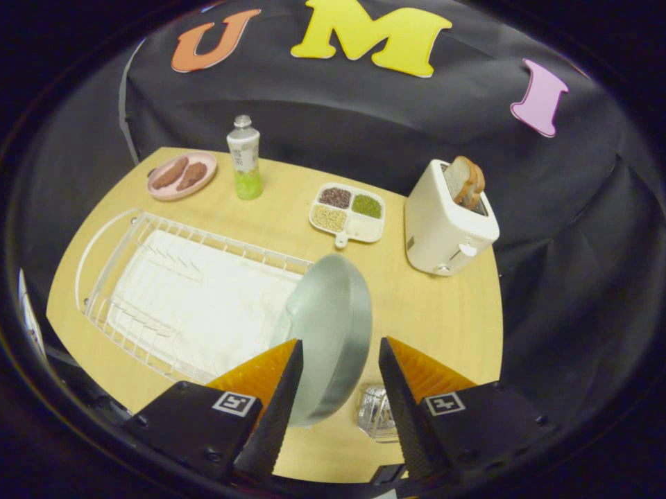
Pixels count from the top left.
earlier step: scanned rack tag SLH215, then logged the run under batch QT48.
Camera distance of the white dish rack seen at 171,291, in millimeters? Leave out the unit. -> 326
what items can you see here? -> there's a white toaster with bread, a bottle, a pink plate of brown food, a divided dish, a white wire rack, a pale plate, something shiny and silver, and some colorful letters.
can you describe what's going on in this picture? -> a gripper with two orange-padded fingers is reaching over a table, with a pale grey-green plate between its fingers and a white wire rack beside it. around the table there are a toaster with bread in it, a bottle, a pink plate of food and a divided dish. black sheeting hangs behind, with big colorful letters on it.
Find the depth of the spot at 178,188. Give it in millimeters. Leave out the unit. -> 486
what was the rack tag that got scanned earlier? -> the rack tag scanned earlier was SLH215.
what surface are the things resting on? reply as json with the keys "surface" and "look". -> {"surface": "table", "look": "light wood"}
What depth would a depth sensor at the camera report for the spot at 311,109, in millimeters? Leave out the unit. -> 495
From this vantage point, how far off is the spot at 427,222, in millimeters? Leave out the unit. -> 398
